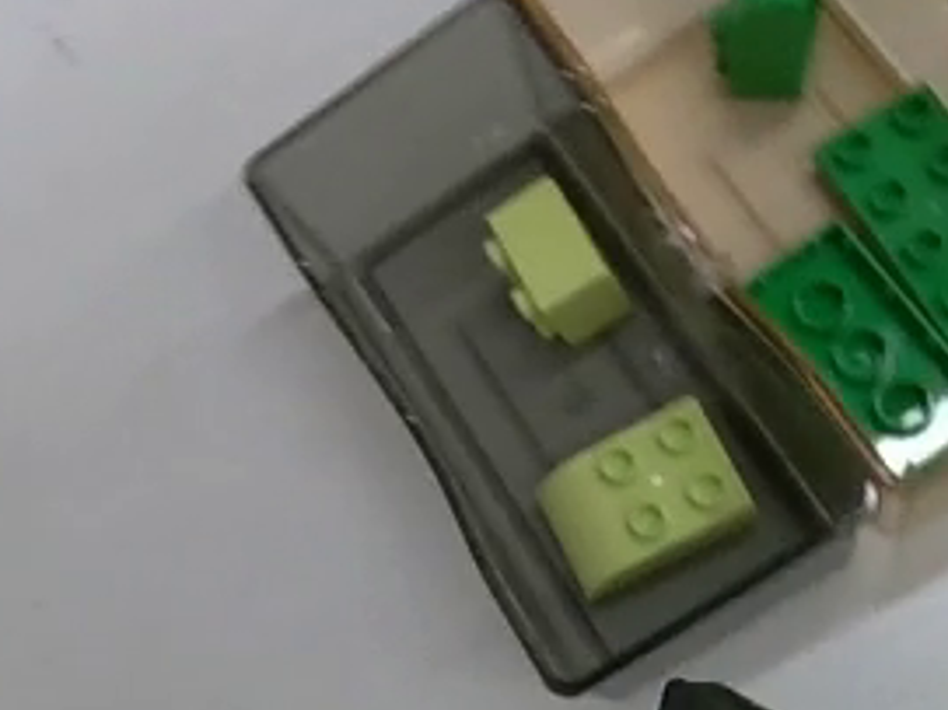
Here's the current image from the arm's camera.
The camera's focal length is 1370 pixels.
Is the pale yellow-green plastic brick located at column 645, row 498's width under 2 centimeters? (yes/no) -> no
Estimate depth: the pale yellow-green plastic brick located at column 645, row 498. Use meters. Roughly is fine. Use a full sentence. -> The camera is separated from the pale yellow-green plastic brick located at column 645, row 498 by 0.34 meters.
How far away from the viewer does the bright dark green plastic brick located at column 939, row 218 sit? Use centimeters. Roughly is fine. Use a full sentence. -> The camera is separated from the bright dark green plastic brick located at column 939, row 218 by 33 centimeters.
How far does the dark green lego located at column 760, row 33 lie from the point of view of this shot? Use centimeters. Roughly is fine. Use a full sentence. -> The dark green lego located at column 760, row 33 has a depth from the camera of 34 centimeters.
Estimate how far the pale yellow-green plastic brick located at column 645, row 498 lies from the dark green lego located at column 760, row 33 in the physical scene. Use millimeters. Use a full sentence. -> The actual distance between the dark green lego located at column 760, row 33 and the pale yellow-green plastic brick located at column 645, row 498 is close to 119 millimeters.
